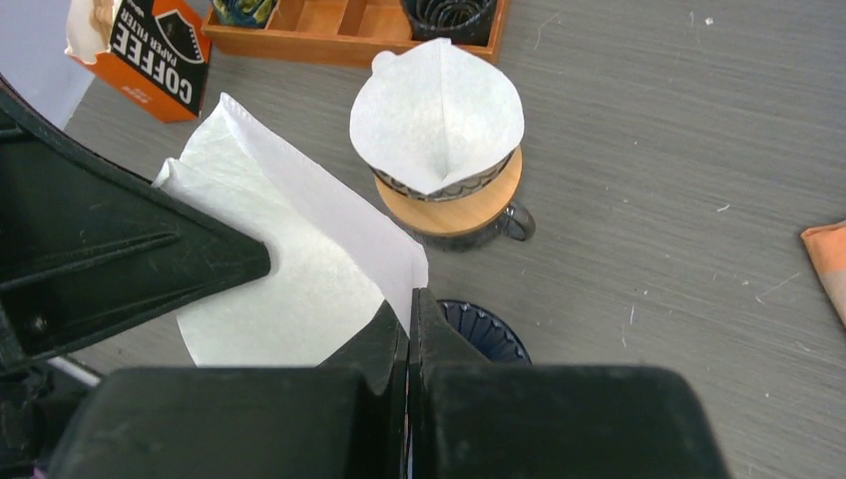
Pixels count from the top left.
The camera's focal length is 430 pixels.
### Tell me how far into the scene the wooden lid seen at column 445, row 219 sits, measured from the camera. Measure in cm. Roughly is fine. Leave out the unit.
34

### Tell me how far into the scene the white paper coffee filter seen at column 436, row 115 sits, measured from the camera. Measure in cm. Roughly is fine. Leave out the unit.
28

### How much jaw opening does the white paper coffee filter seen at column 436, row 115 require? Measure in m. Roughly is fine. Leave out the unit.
0.11

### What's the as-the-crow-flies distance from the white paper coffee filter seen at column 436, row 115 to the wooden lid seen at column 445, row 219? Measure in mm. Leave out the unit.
86

